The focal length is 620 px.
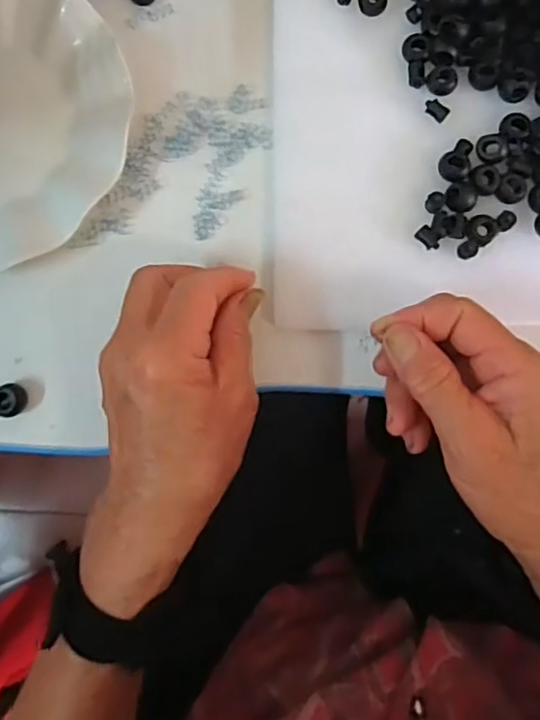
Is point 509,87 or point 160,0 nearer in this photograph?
point 509,87

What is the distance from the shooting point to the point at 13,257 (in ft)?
1.16

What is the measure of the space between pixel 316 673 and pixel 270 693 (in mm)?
29

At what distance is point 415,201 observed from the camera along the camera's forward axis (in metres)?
0.33

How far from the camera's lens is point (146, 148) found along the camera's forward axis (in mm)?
357

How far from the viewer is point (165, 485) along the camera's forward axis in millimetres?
286

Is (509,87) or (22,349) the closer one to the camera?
(509,87)

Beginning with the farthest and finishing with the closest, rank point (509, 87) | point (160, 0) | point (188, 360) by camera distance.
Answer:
1. point (160, 0)
2. point (509, 87)
3. point (188, 360)

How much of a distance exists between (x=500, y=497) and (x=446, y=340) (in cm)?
7.2

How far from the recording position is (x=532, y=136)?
323 millimetres

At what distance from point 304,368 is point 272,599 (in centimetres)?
17.9

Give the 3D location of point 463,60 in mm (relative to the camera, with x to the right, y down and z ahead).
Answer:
(114, -177, 331)

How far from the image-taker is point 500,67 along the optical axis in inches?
12.77

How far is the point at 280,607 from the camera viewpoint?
44.7 cm

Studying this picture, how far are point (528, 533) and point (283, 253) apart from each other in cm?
18.1

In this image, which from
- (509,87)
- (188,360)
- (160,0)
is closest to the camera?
(188,360)

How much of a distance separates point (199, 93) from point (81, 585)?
0.870 ft

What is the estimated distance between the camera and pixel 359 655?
40.5cm

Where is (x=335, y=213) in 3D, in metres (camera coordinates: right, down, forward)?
(0.037, -0.085, 0.339)

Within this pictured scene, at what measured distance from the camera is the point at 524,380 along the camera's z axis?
0.892 ft

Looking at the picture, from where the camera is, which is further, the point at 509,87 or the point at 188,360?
the point at 509,87

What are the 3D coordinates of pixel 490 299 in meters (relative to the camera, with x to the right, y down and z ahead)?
(0.125, -0.035, 0.339)

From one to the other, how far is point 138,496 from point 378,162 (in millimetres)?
214
